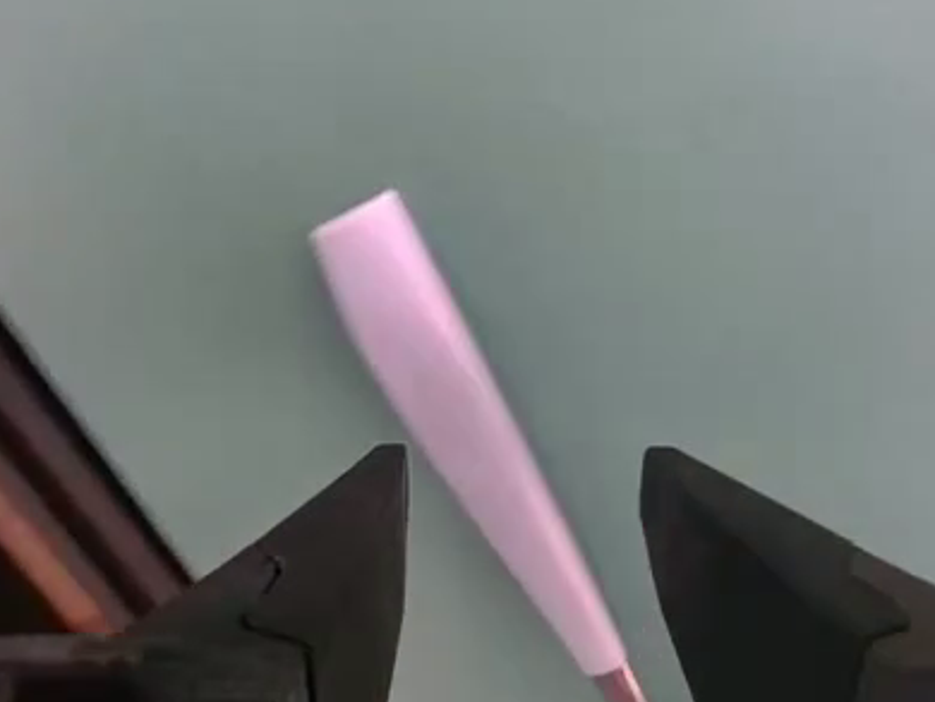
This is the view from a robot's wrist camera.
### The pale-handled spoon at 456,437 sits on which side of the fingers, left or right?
Left.

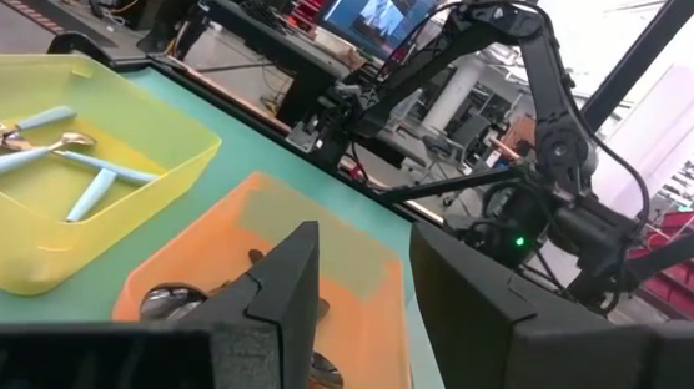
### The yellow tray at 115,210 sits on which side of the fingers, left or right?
Left.

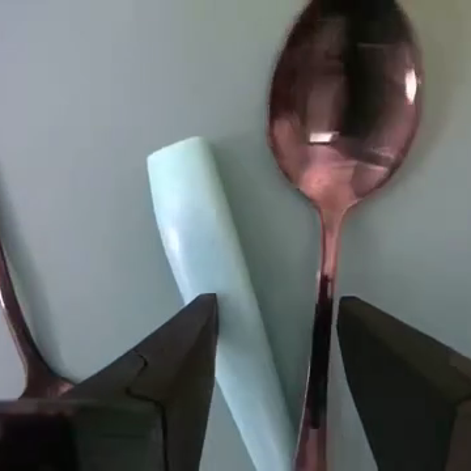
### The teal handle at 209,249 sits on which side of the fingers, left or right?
Left.

